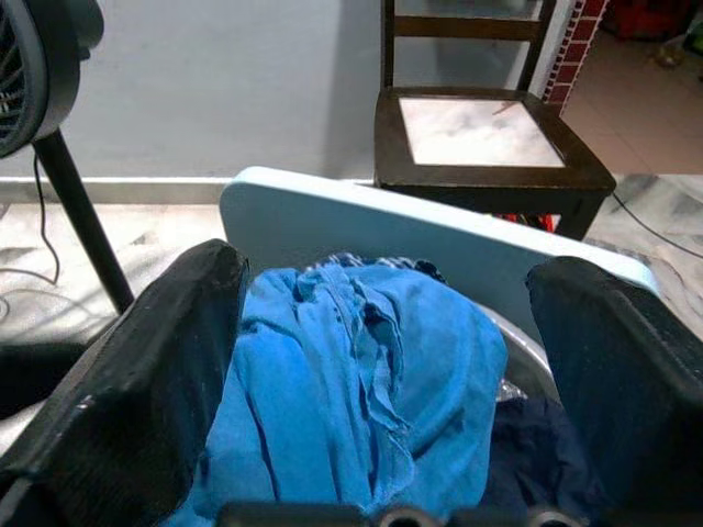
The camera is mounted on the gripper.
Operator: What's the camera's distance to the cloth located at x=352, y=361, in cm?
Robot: About 24.0 cm
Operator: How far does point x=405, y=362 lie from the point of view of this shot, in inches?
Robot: About 9.7 in
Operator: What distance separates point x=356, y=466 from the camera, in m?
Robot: About 0.202 m
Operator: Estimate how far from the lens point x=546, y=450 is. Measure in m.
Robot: About 0.269 m
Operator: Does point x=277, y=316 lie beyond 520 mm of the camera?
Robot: No
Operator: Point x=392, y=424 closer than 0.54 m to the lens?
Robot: Yes
